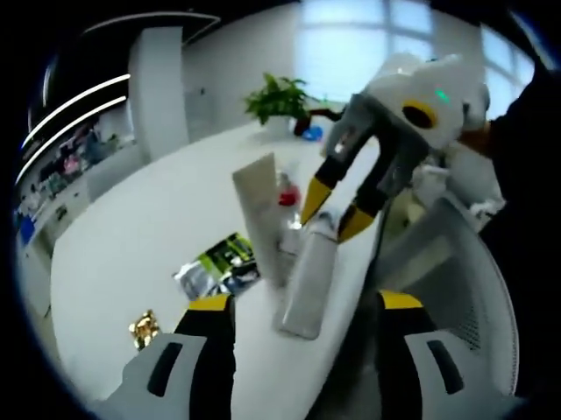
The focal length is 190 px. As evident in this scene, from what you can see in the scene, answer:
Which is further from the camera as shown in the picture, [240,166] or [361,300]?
[240,166]

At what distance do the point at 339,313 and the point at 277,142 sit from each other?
844 mm

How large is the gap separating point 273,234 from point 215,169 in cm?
53.8

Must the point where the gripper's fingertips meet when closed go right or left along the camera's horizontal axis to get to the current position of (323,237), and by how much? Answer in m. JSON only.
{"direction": "right", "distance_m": 0.022}

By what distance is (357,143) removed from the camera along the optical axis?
0.144 m

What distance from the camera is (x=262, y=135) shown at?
1.015 m

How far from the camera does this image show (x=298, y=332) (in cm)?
9.4

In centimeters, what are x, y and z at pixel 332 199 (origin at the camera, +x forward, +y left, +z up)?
(44.6, -7.9, 3.7)

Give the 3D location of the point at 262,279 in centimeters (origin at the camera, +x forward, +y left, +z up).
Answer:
(27.1, 5.8, -9.9)

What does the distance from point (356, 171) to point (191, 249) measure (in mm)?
525

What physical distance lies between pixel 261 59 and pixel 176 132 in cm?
158.7

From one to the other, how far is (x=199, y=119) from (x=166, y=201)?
2.994 meters

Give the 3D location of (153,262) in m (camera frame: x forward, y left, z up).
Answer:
(0.279, 0.293, -0.094)

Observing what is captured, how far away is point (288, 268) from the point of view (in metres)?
0.228

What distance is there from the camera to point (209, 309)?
0.084 meters

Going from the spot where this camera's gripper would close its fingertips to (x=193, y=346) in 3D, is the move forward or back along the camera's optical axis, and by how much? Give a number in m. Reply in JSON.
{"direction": "back", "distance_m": 0.071}

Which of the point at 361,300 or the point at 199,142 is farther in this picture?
the point at 199,142

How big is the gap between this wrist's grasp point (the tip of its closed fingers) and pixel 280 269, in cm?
11.6

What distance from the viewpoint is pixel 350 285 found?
0.859ft

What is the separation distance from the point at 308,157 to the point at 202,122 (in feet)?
9.591

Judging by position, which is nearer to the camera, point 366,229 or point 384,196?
point 384,196

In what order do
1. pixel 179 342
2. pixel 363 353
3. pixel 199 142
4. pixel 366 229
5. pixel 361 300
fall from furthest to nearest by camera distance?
pixel 199 142, pixel 366 229, pixel 361 300, pixel 363 353, pixel 179 342

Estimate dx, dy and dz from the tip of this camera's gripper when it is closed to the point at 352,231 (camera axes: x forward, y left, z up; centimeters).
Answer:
(4.2, -5.1, 3.6)

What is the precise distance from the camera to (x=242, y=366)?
0.163m

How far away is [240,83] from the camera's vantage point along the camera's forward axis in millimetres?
2051

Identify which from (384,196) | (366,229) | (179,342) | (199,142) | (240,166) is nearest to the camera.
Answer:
(179,342)

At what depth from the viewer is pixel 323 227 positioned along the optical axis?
0.160 meters
